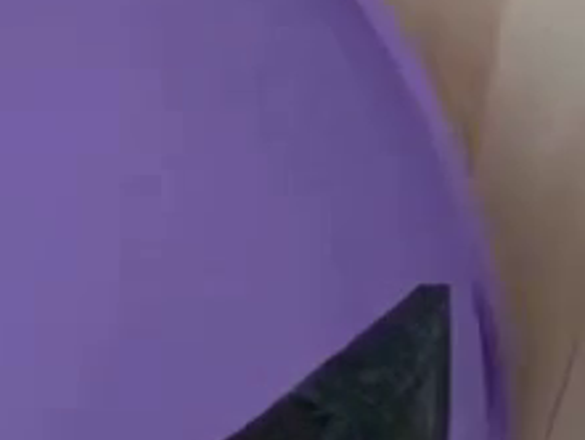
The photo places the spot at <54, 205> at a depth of 16.7 cm.
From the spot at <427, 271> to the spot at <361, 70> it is 3.2 cm.
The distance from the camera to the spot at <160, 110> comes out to 15.3 cm.
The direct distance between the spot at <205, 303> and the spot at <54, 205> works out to 3.6 cm.
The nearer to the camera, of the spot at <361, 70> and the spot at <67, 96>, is the spot at <361, 70>.
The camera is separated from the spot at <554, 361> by 12.7 cm.
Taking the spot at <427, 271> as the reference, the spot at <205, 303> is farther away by 2.0 cm.
